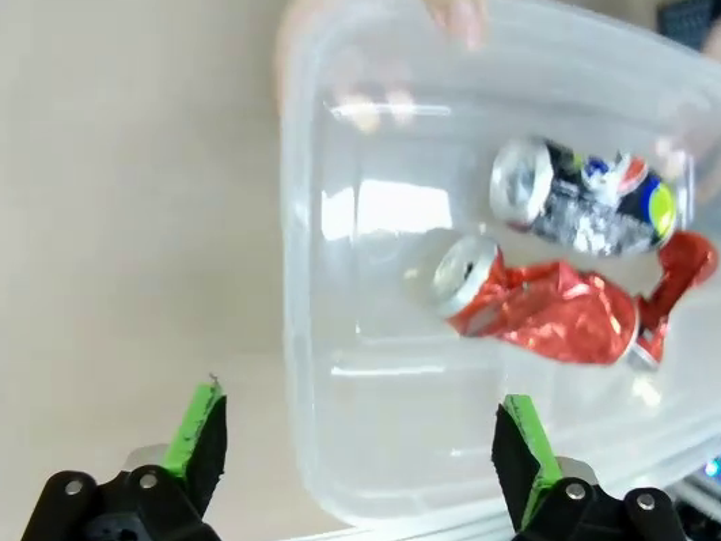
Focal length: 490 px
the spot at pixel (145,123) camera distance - 34.7 cm.
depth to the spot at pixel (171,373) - 37.9 cm.
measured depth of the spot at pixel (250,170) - 37.4 cm.
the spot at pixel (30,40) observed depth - 30.9 cm.
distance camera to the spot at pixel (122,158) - 34.6 cm.
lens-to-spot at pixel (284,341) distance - 38.1 cm.
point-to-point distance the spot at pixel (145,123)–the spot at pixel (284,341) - 20.5 cm.
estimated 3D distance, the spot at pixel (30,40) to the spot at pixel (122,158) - 13.9 cm.
